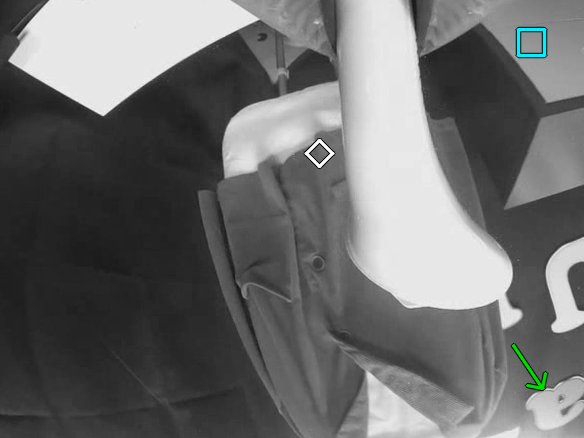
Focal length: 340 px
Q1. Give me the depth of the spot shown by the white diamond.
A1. 48cm

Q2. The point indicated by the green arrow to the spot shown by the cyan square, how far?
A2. 111cm

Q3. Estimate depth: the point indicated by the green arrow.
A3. 72cm

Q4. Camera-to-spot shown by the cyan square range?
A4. 25cm

